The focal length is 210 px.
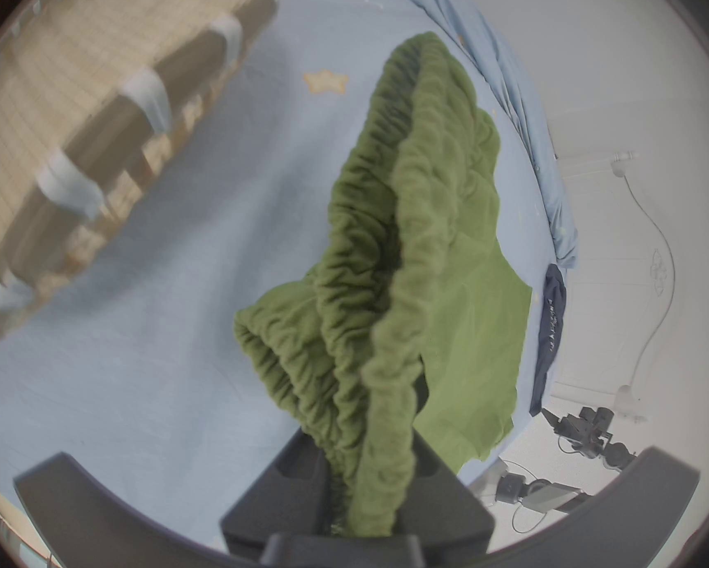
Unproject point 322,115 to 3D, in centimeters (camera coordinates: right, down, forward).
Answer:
(-2.3, -12.2, 13.0)

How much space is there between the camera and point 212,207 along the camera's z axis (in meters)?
0.098

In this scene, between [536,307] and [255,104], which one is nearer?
[255,104]

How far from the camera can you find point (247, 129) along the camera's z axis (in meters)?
0.104

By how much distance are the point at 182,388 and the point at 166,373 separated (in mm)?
12

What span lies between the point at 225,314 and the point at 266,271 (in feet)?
0.109

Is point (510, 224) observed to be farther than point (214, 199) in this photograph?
Yes

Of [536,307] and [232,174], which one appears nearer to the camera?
[232,174]

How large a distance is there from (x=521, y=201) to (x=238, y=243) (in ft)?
1.752

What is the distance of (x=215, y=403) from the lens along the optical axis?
0.101 metres

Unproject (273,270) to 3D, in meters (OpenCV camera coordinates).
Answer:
(-0.047, -0.008, 0.119)

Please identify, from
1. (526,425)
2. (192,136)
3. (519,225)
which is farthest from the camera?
(526,425)

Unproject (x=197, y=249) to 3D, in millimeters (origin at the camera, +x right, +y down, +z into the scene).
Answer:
(-82, -18, 96)

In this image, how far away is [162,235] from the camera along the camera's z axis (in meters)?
0.085

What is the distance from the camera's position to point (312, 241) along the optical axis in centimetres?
13.2

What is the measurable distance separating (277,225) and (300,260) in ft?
0.082

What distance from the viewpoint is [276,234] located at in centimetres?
11.9

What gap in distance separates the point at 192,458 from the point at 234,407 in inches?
1.99

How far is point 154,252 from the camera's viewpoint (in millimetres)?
83

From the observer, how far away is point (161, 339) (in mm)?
86

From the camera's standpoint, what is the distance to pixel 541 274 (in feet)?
1.576

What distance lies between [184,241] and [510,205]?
0.469 meters

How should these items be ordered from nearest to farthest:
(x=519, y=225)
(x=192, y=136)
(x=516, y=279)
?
1. (x=192, y=136)
2. (x=516, y=279)
3. (x=519, y=225)
